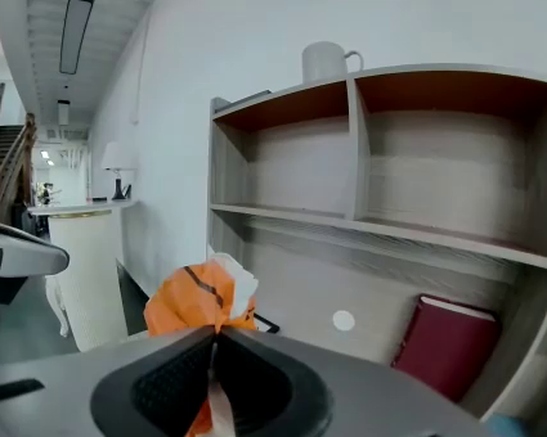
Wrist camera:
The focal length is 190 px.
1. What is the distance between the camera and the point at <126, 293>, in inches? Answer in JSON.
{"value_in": 48.3}
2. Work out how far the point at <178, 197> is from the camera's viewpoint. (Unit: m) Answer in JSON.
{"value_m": 0.764}
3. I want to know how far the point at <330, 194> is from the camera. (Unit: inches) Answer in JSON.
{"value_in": 16.7}
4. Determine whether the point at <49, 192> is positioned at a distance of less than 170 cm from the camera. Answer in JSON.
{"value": false}
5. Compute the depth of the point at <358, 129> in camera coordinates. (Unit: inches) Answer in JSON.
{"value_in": 10.6}
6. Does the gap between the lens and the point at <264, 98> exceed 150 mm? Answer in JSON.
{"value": true}
